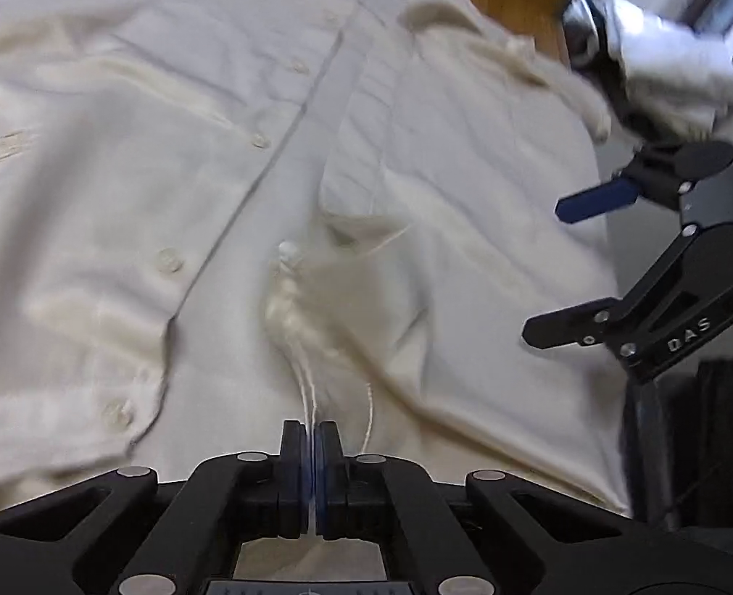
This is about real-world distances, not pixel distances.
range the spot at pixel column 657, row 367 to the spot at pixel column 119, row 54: 33.6 centimetres.
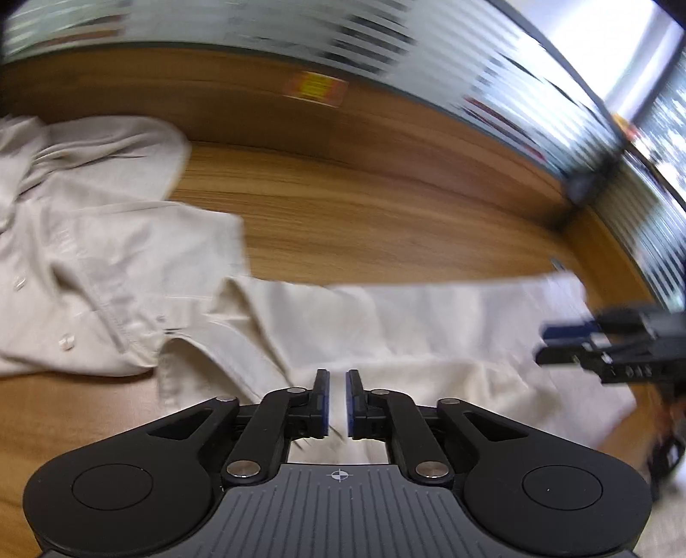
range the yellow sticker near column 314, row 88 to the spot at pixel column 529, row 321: 42.3 centimetres.
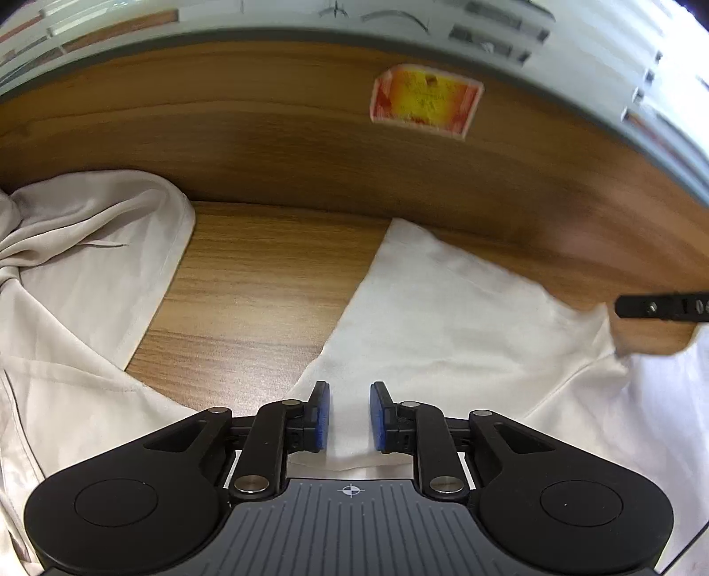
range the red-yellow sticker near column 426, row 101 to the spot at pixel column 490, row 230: 12.3 centimetres.
